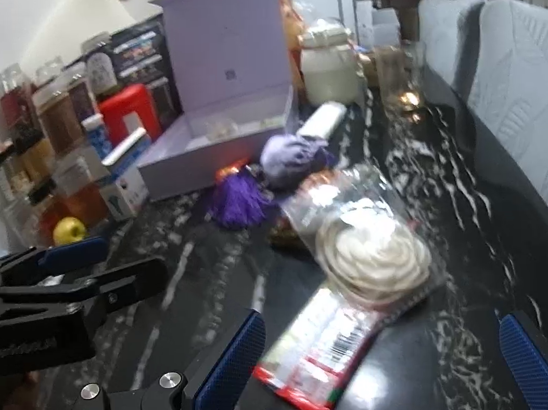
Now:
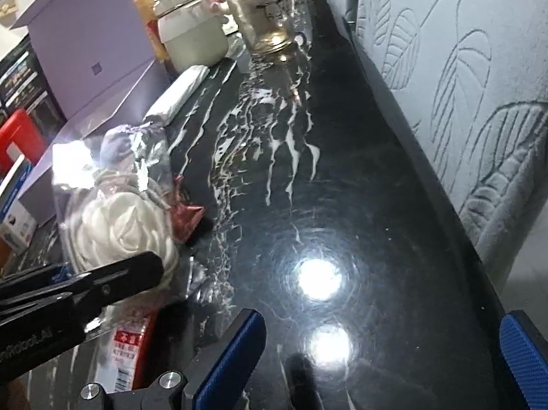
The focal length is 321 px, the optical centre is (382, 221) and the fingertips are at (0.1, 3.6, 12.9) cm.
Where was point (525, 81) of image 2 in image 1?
out of view
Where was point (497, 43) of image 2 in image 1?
out of view
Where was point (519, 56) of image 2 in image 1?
out of view
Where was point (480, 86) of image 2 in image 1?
out of view
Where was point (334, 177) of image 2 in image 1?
[506, 219]
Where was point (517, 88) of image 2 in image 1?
out of view
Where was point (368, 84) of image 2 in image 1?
[508, 157]
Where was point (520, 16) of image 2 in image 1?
out of view
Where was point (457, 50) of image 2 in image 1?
out of view
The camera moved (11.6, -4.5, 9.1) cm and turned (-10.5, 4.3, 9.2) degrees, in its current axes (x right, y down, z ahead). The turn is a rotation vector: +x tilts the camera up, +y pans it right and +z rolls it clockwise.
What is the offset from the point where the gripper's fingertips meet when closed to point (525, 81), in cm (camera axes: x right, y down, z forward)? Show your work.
Same point in image 1: out of view, so can't triangulate
Depth by eye: about 15.5 cm
Right of the camera: about 8.0 cm
Down from the camera: about -7.9 cm
Offset = (right, down, depth) - fingertips = (8.0, -7.9, 15.5) - (0.1, 3.6, 12.9) = (7.9, -11.5, 2.6) cm
Is that point where the fingertips would close? no
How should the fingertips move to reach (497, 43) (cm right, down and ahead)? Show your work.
Same point in image 1: out of view, so can't triangulate
Depth by eye: about 17.5 cm
Right of the camera: about 7.4 cm
Down from the camera: about -11.5 cm
Offset = (right, down, depth) - fingertips = (7.4, -11.5, 17.5) - (0.1, 3.6, 12.9) = (7.3, -15.1, 4.6) cm
Is that point where the fingertips would close? no
